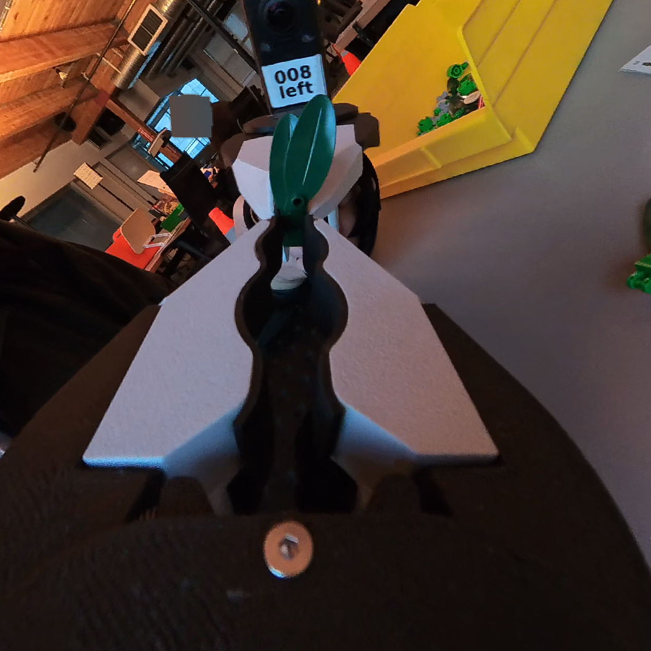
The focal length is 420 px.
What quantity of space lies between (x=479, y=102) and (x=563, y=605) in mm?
419

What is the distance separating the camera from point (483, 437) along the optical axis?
0.073 metres

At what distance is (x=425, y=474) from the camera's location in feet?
0.224

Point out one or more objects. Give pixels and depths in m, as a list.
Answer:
- yellow bin [499, 29]: 0.248 m

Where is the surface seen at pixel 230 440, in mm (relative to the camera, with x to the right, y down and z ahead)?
(-16, 18, 72)

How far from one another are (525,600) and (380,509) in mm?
18

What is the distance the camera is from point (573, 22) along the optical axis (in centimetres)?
29.3

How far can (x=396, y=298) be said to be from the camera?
98 millimetres

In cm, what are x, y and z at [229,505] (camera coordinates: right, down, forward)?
(-5.9, 10.4, 26.7)

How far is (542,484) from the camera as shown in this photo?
67 mm

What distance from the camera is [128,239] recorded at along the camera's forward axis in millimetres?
2771

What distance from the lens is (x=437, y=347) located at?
8.7cm

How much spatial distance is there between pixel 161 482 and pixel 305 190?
0.328 ft

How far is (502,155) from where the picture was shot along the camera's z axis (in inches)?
11.70
